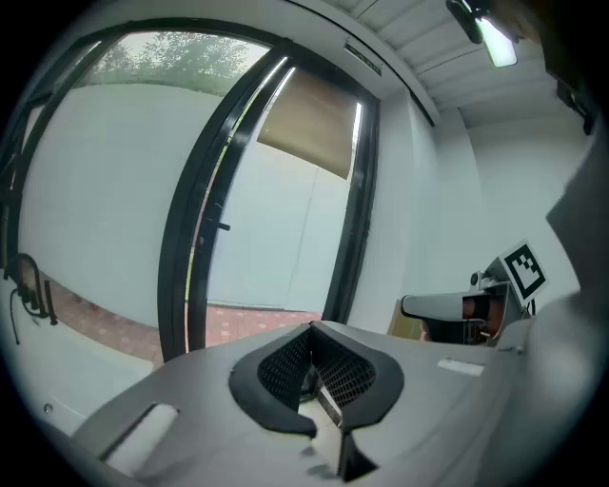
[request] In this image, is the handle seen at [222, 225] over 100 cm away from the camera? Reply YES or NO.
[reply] NO
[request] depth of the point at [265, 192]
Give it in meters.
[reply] around 0.676 m
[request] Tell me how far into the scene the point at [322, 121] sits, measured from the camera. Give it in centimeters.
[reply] around 77.5 cm
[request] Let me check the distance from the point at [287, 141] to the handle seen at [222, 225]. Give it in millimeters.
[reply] around 579 mm
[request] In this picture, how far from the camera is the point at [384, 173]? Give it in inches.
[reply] around 32.7 in
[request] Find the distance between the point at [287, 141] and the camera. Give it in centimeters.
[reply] around 70.1 cm
